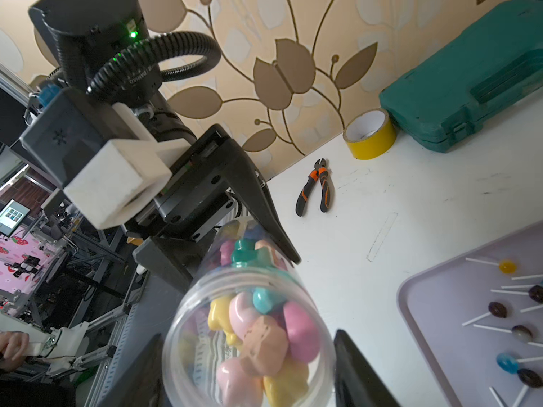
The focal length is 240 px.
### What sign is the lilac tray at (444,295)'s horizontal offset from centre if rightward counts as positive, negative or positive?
Positive

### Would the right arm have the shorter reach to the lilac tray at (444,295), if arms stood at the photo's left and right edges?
Yes

